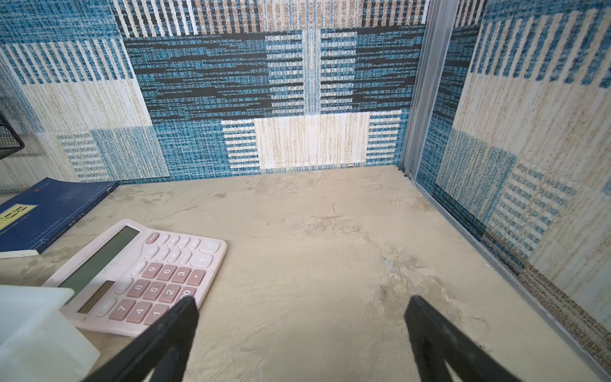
**Question:** Which has the lower depth value, the surface at (516, 303) or the surface at (477, 208)?
**Answer:** the surface at (516, 303)

**Question:** what depth is the calculator at (139, 274) at
**Answer:** 9.4 in

**Question:** i need the depth for the surface at (100, 280)
**Answer:** 8.9 in

**Question:** camera to the surface at (95, 71) distance pls
**Answer:** 15.8 in

